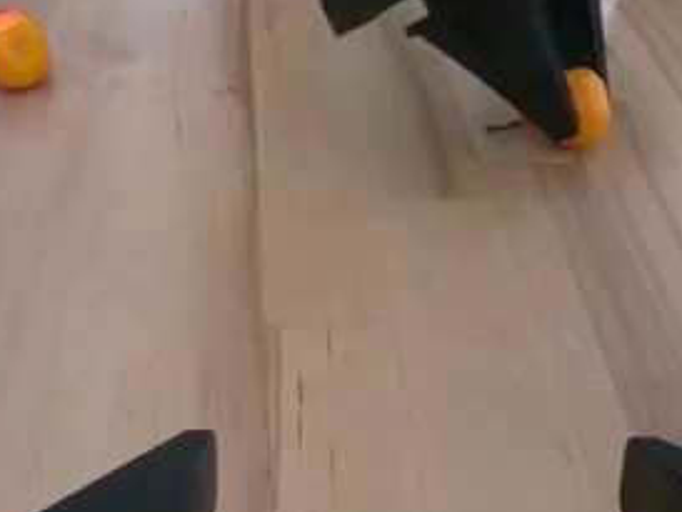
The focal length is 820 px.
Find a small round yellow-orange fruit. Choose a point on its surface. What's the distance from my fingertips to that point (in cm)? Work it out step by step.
Where the fingertips would meet: at (442, 464), depth ≈ 10.9 cm
Small round yellow-orange fruit: at (585, 86), depth ≈ 33.1 cm
Ahead = object depth − fingertip depth = 33.1 − 10.9 = 22.2 cm
Right of the fingertips ≈ 8.0 cm
Down from the fingertips ≈ -11.5 cm
Distance = √(ahead² + right² + down²) = √(22.2² + 8.0² + (-11.5)²) = 26.3 cm
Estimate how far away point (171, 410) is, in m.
0.240
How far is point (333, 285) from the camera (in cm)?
28.2
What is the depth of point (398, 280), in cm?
28.8
